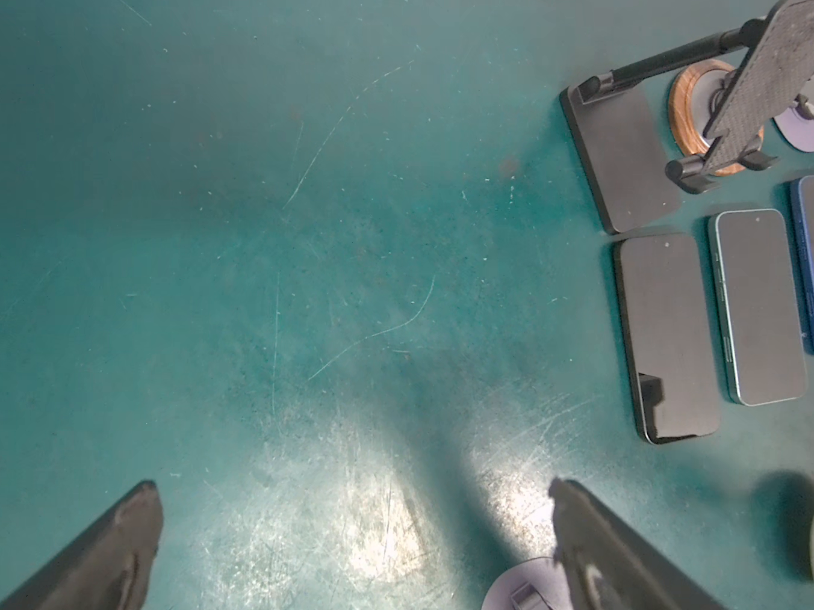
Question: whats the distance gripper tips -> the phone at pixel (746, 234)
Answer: Roughly 0.410 m

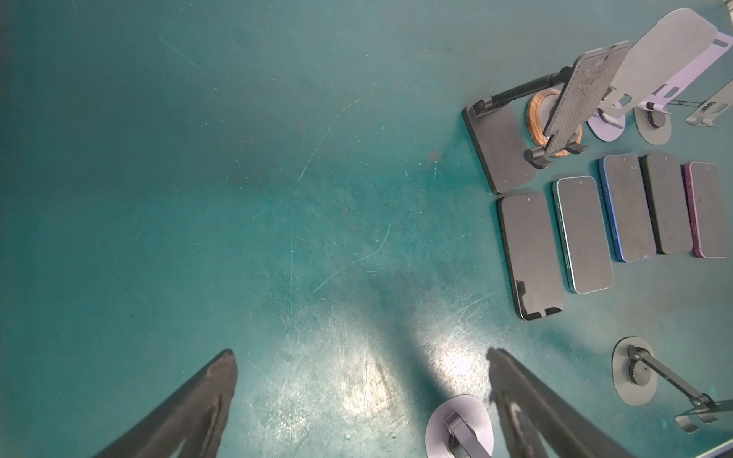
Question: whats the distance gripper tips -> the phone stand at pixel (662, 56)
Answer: Roughly 0.395 m

